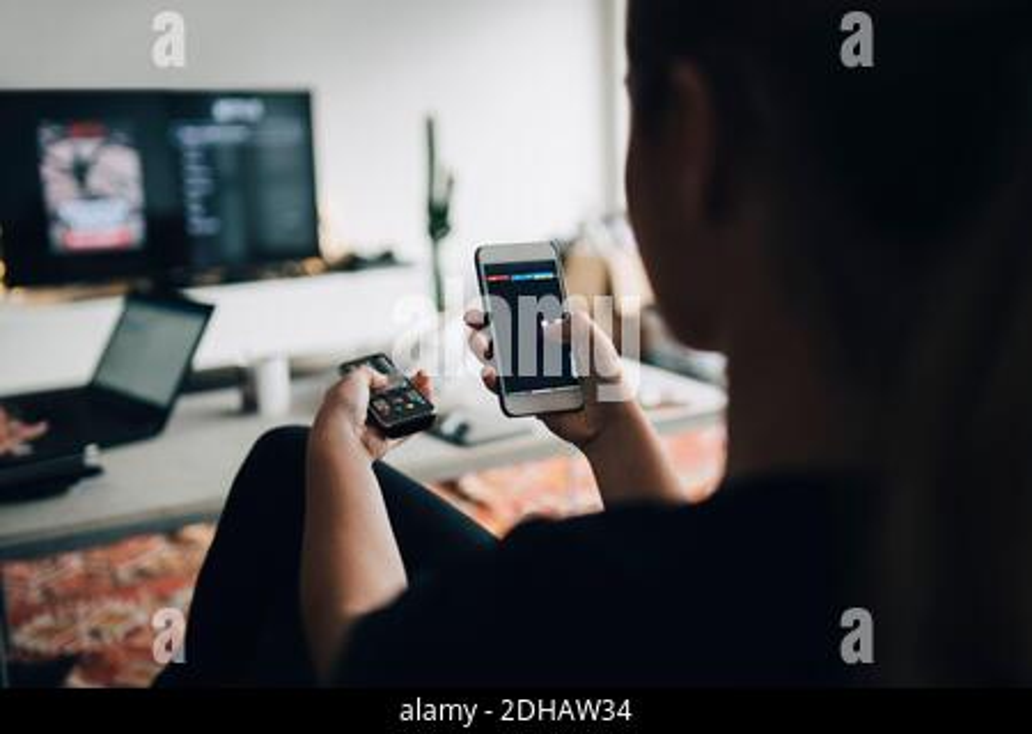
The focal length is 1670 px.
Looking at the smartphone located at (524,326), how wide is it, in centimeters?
6.6
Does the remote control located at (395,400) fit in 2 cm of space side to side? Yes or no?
No
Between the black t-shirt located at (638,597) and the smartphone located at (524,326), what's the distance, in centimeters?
57.9
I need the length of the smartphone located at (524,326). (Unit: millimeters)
146
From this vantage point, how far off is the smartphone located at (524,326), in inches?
57.3
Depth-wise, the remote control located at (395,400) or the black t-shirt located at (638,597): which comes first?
black t-shirt
